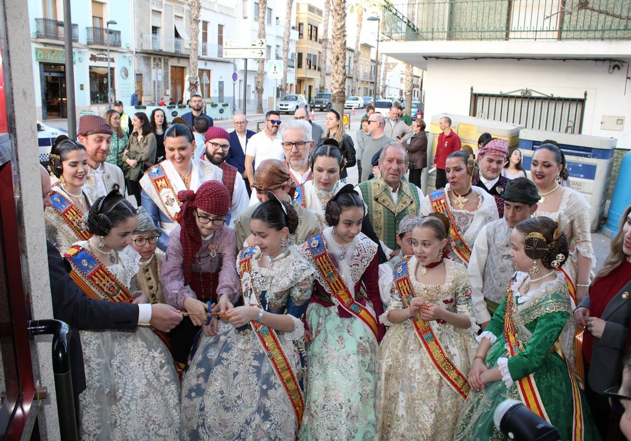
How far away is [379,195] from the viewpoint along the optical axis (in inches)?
184

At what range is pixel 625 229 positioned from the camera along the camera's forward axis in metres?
3.17

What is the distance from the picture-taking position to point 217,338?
335cm

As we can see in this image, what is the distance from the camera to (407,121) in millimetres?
17422

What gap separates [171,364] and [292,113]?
129ft

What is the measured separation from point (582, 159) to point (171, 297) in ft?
28.7

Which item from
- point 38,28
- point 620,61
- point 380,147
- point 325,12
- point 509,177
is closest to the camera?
point 509,177

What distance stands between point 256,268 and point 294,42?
61.0 metres

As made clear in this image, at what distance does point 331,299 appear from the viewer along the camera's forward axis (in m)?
3.56

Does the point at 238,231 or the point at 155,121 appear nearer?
the point at 238,231

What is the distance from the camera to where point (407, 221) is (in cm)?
401

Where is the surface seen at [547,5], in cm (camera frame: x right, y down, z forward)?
(567, -527, 1297)

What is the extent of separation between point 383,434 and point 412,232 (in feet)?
4.24

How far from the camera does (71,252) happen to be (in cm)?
319

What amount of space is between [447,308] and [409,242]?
0.70 meters

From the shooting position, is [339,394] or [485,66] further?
[485,66]

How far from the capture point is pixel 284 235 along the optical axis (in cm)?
334

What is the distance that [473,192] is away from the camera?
452 centimetres

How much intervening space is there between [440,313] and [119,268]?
6.61 ft

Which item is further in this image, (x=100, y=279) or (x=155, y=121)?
(x=155, y=121)

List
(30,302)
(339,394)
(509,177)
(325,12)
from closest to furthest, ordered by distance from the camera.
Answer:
(30,302)
(339,394)
(509,177)
(325,12)

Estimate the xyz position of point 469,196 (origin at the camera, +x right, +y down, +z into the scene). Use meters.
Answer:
(1.30, -0.21, 4.50)

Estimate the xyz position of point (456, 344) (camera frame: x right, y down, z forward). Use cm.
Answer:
(90, 79, 340)
